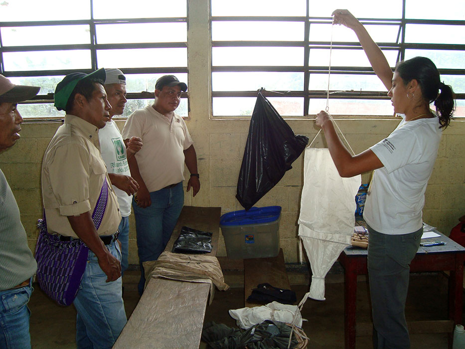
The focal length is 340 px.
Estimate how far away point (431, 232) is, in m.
2.605
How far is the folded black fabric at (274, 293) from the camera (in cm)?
253.3
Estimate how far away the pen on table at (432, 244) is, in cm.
236.3
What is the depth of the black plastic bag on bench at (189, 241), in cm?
254.3
